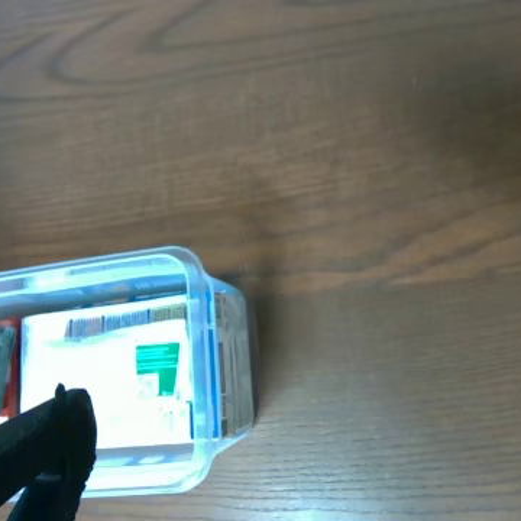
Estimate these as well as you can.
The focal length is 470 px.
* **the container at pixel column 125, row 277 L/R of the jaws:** left
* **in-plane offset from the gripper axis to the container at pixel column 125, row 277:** 130 millimetres left, 64 millimetres down
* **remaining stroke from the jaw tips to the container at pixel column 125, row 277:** 195 millimetres
